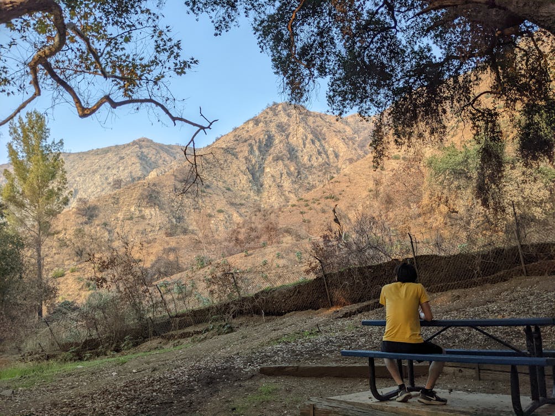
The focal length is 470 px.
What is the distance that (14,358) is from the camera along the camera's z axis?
54.0ft

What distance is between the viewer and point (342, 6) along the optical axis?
786 cm

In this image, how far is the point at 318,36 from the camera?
9.21 metres

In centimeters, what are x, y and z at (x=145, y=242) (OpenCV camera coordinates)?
(-1360, 353, 4853)

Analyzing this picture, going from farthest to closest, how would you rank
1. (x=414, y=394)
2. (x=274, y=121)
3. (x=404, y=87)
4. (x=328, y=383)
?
1. (x=274, y=121)
2. (x=404, y=87)
3. (x=328, y=383)
4. (x=414, y=394)

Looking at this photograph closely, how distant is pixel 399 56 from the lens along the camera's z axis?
31.3ft

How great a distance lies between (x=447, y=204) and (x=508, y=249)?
17.2 metres

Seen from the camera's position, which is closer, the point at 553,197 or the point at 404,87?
the point at 404,87

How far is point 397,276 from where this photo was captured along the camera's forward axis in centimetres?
425

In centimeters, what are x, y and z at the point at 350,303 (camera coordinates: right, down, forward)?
(210, 274, 1347)

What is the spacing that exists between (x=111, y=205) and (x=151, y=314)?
4455cm

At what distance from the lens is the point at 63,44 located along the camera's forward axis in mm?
6535

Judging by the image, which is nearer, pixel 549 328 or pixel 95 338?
pixel 549 328

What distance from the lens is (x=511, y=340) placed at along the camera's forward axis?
20.8 ft

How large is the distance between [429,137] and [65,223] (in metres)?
53.9

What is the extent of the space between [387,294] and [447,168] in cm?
2533

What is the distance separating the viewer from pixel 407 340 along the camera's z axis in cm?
402

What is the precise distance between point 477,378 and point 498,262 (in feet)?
23.8

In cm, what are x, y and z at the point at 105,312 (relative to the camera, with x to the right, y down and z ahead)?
(-583, 357, 1598)

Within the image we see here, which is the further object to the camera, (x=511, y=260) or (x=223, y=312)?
(x=223, y=312)

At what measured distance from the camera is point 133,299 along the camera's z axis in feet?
52.4

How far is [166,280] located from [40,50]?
83.8ft

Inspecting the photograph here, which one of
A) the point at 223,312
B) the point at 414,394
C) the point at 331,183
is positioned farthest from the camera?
the point at 331,183
